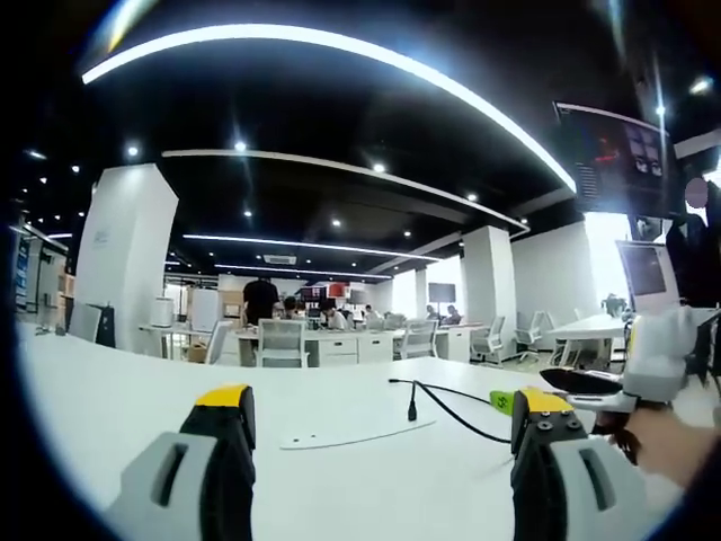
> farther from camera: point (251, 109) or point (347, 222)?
point (347, 222)
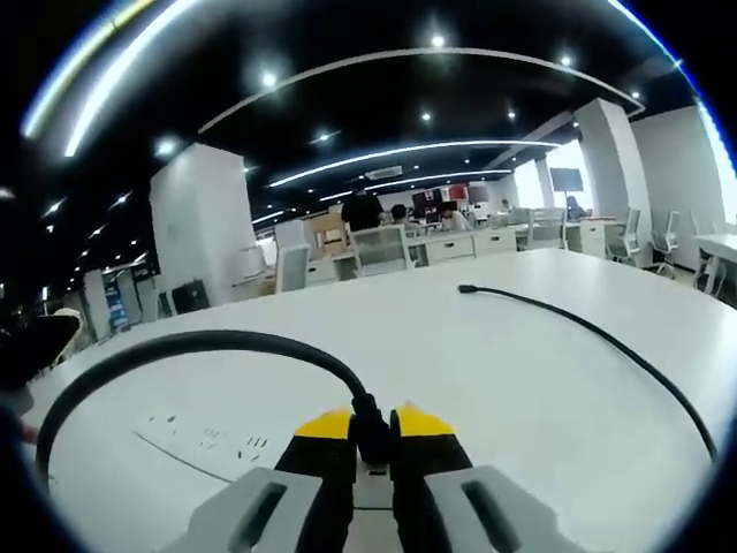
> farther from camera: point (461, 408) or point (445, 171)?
point (445, 171)
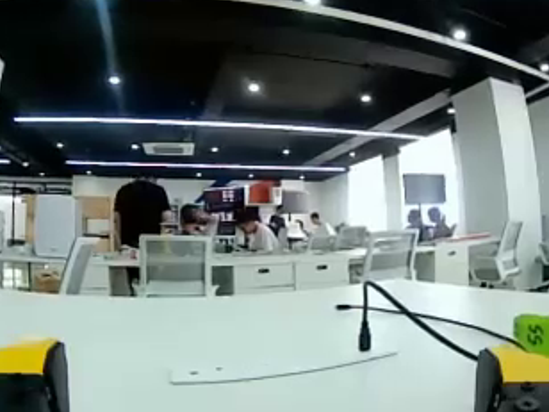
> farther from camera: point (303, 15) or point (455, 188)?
point (455, 188)
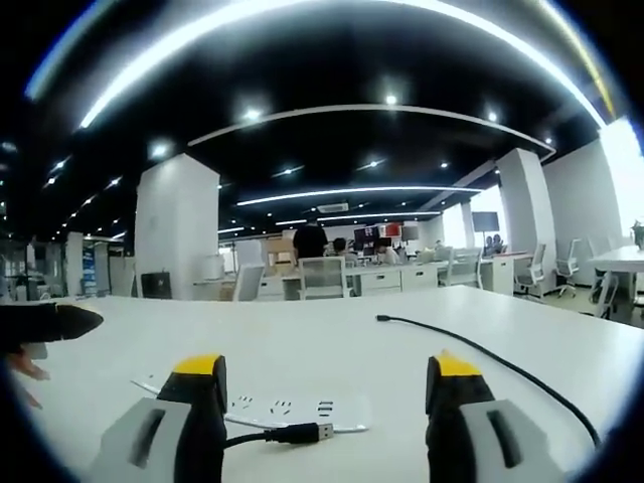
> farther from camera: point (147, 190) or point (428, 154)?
point (428, 154)
